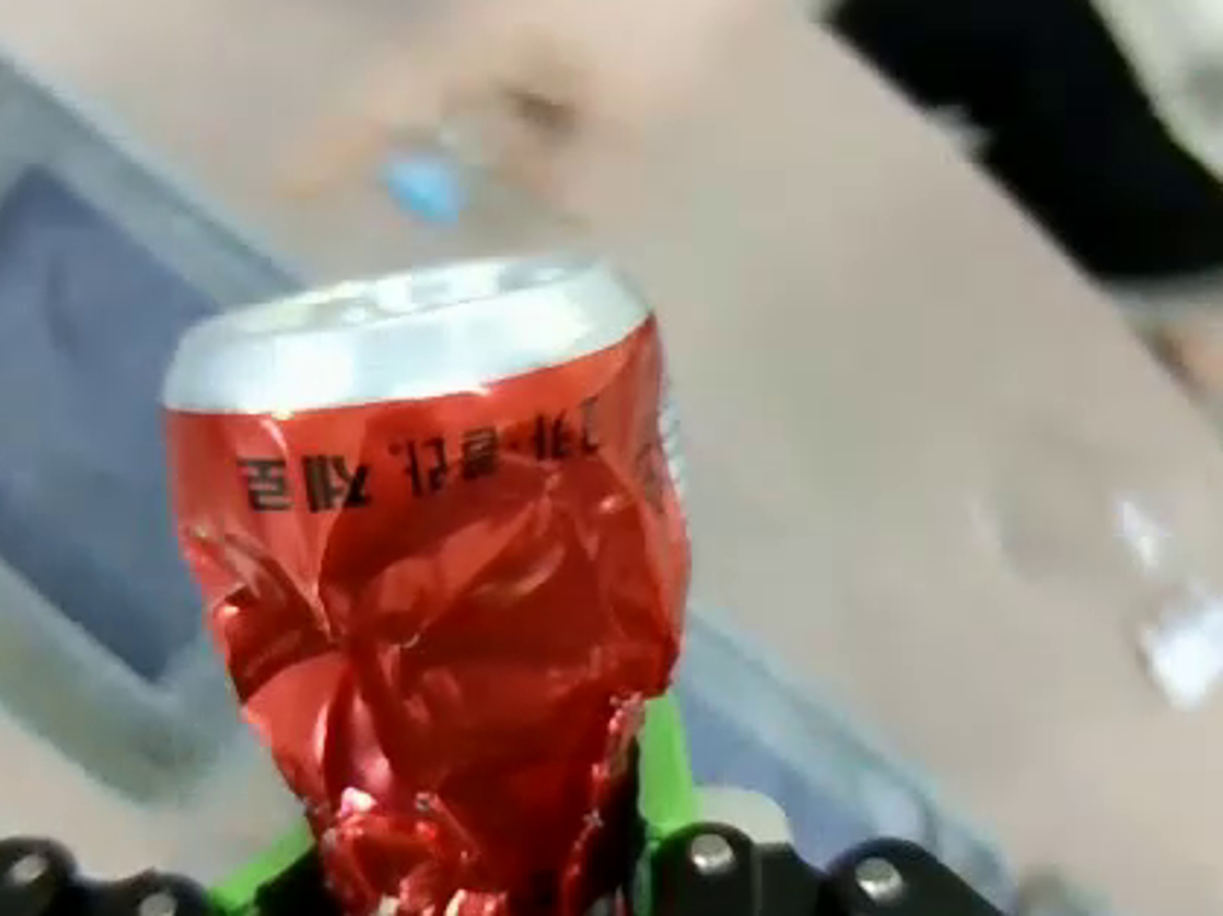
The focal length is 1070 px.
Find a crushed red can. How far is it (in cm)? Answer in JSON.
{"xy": [430, 523], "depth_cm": 9.3}
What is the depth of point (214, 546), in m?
0.099
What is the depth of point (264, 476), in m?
0.092
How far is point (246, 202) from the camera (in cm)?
49.0
